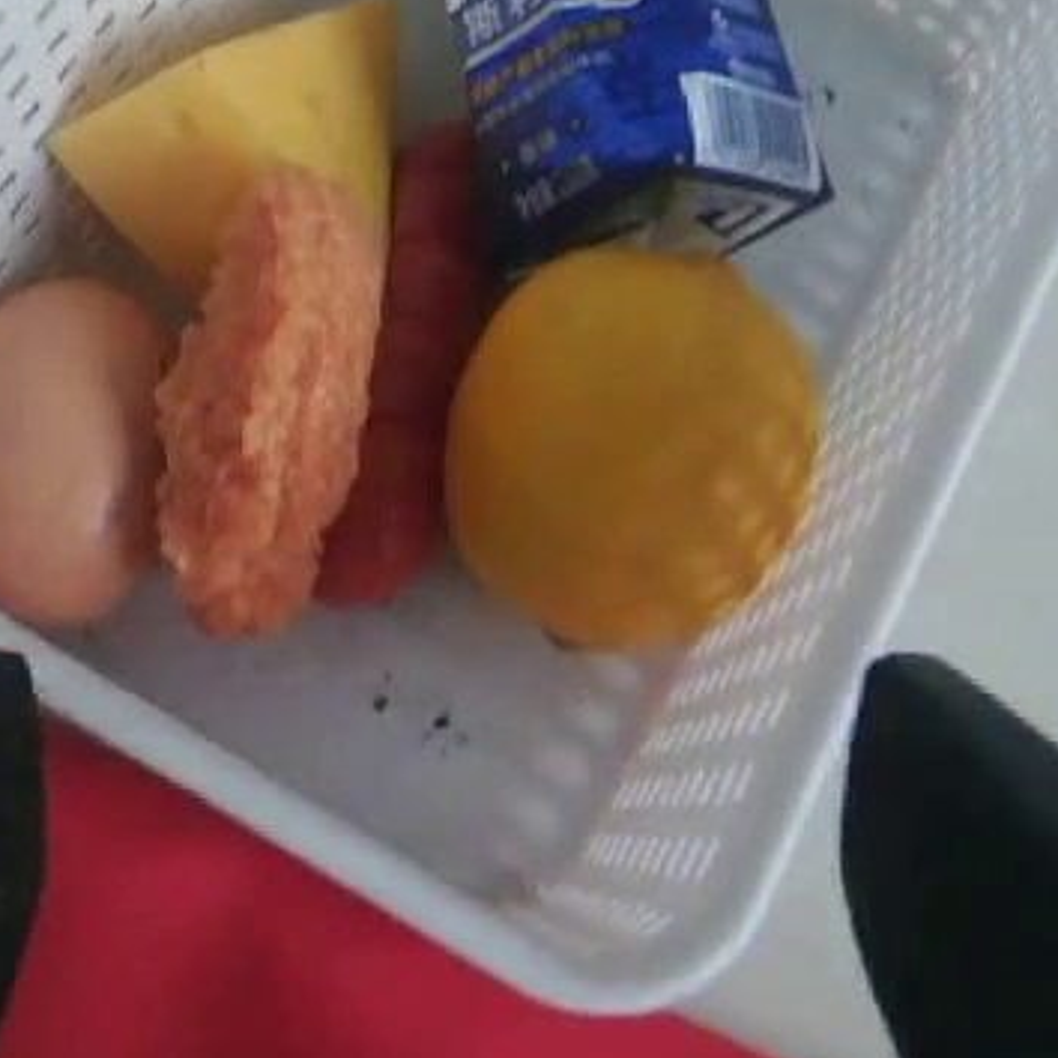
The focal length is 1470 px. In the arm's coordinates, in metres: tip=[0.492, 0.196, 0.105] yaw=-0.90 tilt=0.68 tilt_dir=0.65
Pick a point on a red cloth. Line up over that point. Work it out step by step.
Red cloth: at (228, 987)
Spot straight below the gripper: (414, 804)
Error right in the image ≈ -0.027 m
Error up in the image ≈ -0.026 m
Image right, in the arm's axes = (cos(yaw), sin(yaw)) = (cos(-0.90), sin(-0.90)) = (0.622, -0.783)
Image up, in the arm's axes = (-sin(yaw), cos(yaw)) = (0.783, 0.622)
Move = error right × image right + error up × image up = -0.027 × (0.622, -0.783) + (-0.026) × (0.783, 0.622) = (-0.037, 0.005) m
New position = tip + move = (0.492, 0.196) + (-0.037, 0.005) = (0.455, 0.201) m
Distance to move = √((-0.037)² + 0.005²) = 0.037 m
Already lined up (within 0.02 m)? 0.037 ≥ 0.02, so no
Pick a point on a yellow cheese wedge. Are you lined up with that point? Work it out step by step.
Yellow cheese wedge: at (303, 91)
Spot straight below the gripper: (414, 804)
Error right in the image ≈ -0.022 m
Error up in the image ≈ 0.108 m
Image right, in the arm's axes = (cos(yaw), sin(yaw)) = (cos(-0.90), sin(-0.90)) = (0.622, -0.783)
Image up, in the arm's axes = (-sin(yaw), cos(yaw)) = (0.783, 0.622)
Move = error right × image right + error up × image up = -0.022 × (0.622, -0.783) + 0.108 × (0.783, 0.622) = (0.071, 0.084) m
New position = tip + move = (0.492, 0.196) + (0.071, 0.084) = (0.563, 0.280) m
Distance to move = √(0.071² + 0.084²) = 0.110 m
Lined up (within 0.02 m)? 0.110 ≥ 0.02, so no
